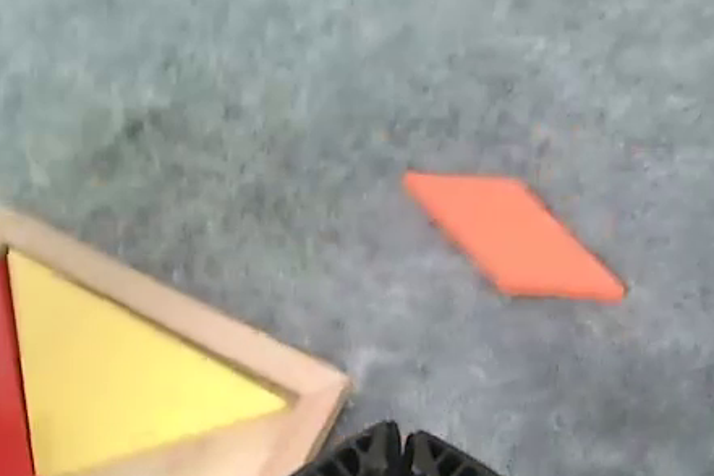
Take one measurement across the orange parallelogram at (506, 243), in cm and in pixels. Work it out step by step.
Physical span ≈ 3.0 cm
Edge pixels: (480, 270), (545, 204)
Span in pixels = √((545 - 480)² + (270 - 204)²) = 93 px
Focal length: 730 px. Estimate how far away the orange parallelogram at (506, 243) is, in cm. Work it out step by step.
Distance = focal length × physical span / span in pixels = 730 × 3.0 / 93 = 23.5 cm
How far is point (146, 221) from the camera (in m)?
0.232
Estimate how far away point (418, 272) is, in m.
0.225
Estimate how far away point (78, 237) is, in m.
0.231
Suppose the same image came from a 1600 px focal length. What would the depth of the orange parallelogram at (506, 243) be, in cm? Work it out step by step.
Distance = focal length × physical span / span in pixels = 1600 × 3.0 / 93 = 51.6 cm
